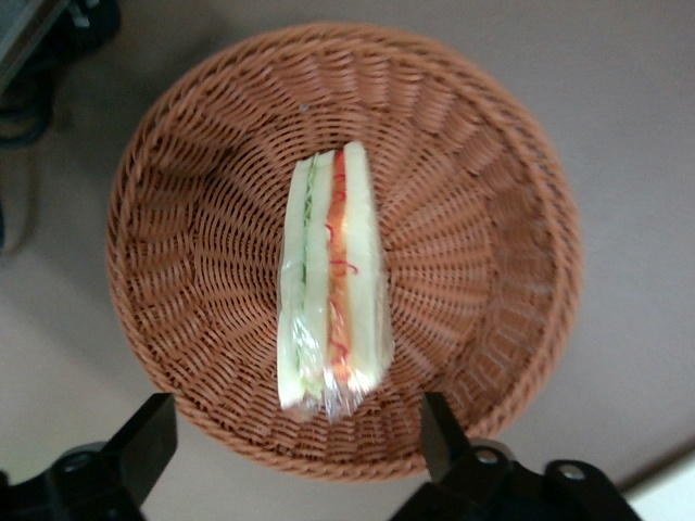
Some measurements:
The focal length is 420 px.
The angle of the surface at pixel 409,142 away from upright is 89°.
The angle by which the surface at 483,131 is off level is 60°.
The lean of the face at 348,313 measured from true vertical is 47°.
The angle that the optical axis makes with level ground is 74°.
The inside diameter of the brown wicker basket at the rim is 27.2cm.
